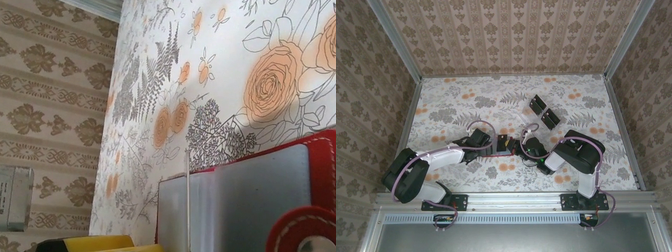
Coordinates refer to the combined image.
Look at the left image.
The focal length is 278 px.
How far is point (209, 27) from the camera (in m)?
0.209
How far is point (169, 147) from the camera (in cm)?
24.3
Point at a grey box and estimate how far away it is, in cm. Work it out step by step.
Position in the image: (6, 198)
Endpoints: (3, 231), (11, 165)
Apparent size = sqrt((11 - 3)^2 + (231 - 165)^2) = 66 px
Physical size: about 4.0 cm
Distance = focal length * physical size / apparent size = 278 * 4.0 / 66 = 16.8 cm
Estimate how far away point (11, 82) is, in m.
0.589
